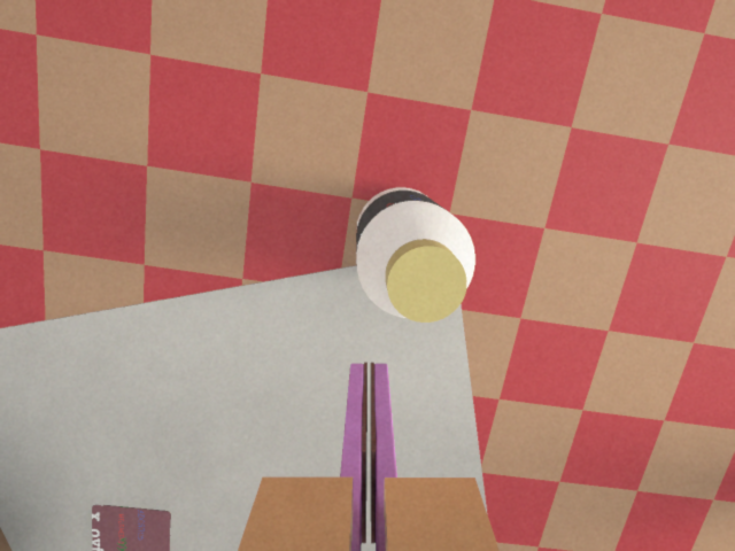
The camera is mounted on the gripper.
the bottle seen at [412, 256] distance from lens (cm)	17
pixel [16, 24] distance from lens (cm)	24
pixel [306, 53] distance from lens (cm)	25
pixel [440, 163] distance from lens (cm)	27
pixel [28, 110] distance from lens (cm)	25
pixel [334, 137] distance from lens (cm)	26
